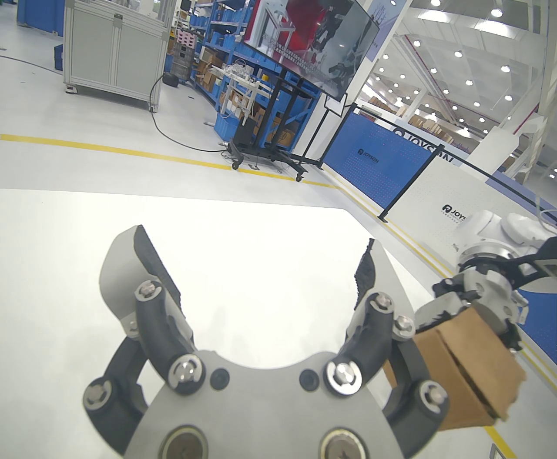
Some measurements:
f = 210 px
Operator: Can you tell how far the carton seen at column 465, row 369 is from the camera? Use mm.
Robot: 149 millimetres
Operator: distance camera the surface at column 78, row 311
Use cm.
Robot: 21.5 centimetres
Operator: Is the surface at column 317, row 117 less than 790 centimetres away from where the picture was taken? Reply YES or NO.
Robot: YES
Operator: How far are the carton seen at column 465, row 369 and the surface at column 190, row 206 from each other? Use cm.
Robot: 45.7 centimetres
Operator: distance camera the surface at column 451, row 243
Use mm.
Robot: 2494 millimetres
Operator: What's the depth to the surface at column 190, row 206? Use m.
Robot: 0.435 metres
